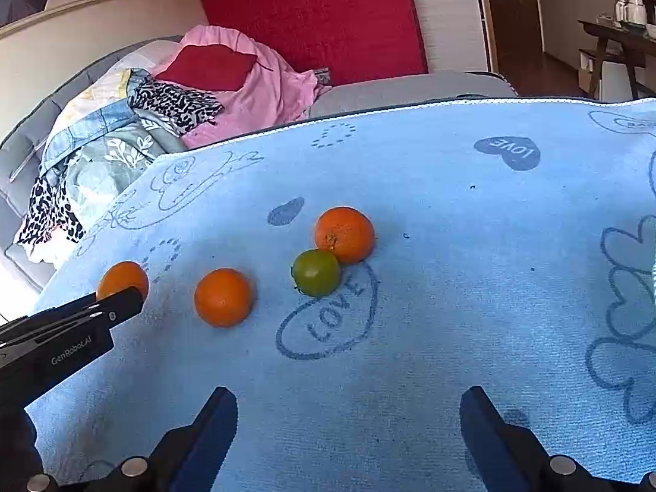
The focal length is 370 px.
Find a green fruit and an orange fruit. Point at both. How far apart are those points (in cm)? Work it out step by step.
Green fruit: at (314, 272), depth: about 21.9 cm
Orange fruit: at (344, 232), depth: about 22.7 cm
Gap in the image plane: about 3.1 cm
Depth gap = 22.7 - 21.9 = 0.8 cm
Straight-line distance = sqrt(gap in the image plane^2 + depth gap^2) = sqrt(3.1^2 + 0.8^2) = 3.2 cm
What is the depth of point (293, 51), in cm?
254.2
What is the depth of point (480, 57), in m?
2.552
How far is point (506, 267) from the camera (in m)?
0.211
